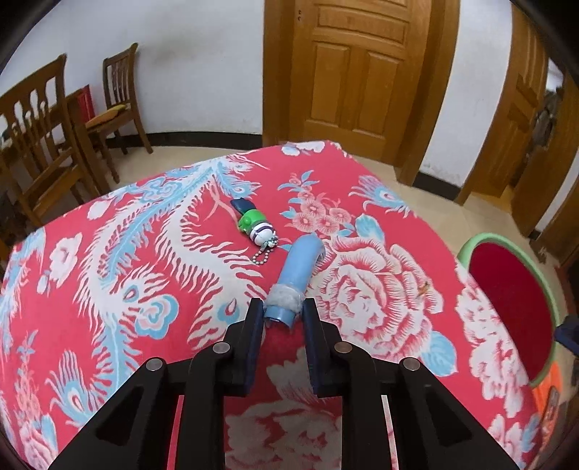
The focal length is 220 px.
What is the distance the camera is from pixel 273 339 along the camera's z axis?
131 mm

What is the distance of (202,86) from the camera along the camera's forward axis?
3.494 feet

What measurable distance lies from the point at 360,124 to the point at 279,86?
0.56 m

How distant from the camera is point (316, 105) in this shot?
121.0cm

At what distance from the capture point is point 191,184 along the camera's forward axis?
0.751 feet

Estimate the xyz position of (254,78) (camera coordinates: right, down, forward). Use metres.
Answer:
(-0.170, -0.954, 0.993)

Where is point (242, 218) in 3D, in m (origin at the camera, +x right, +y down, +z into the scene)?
(-0.033, -0.022, 0.172)

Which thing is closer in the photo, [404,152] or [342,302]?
[342,302]

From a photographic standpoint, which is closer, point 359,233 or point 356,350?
point 356,350

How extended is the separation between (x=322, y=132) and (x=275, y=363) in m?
1.50

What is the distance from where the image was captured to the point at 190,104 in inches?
46.10

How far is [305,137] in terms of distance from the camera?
4.577ft

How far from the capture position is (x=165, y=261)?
0.16 m

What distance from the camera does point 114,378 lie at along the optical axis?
9.9 cm

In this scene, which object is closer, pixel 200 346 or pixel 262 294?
pixel 200 346

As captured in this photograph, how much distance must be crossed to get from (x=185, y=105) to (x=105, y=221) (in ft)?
4.72

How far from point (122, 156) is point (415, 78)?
2.23 meters

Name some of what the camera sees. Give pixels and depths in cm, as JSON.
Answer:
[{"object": "light blue bent tube", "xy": [300, 266], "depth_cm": 13.0}, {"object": "red flowered tablecloth", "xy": [145, 253], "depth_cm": 16.7}, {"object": "bin", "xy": [467, 250], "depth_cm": 21.8}]
